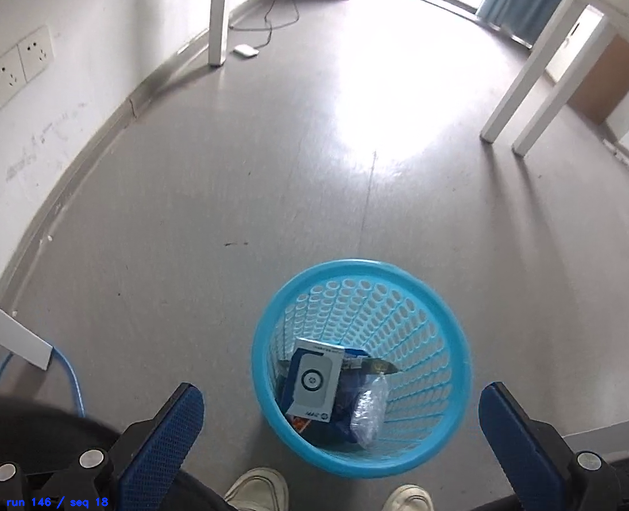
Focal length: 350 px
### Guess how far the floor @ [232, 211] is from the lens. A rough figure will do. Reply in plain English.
I'd say 798 mm.

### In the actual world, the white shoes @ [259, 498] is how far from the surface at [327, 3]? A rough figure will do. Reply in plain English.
Around 2312 mm, point to point.

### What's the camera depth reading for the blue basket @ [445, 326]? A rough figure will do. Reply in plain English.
Somewhere near 451 mm.

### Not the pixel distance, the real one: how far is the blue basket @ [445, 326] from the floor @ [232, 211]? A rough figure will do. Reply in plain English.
It's about 543 mm.

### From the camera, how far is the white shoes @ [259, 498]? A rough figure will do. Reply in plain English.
It's roughly 447 mm from the lens.

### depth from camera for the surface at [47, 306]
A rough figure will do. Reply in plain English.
Approximately 590 mm.

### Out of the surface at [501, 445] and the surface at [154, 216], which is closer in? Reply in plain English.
The nearer one is the surface at [501, 445].

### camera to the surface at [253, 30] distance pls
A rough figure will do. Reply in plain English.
Its depth is about 1346 mm.

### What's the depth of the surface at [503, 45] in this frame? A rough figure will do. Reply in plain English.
That's 2208 mm.

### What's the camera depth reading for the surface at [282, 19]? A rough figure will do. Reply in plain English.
It's about 1477 mm away.

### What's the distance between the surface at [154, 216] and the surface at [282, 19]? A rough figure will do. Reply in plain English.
It comes to 1323 mm.

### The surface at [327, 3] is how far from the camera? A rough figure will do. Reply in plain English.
1744 mm or so.

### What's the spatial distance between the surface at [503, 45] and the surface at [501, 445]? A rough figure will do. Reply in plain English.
~3145 mm

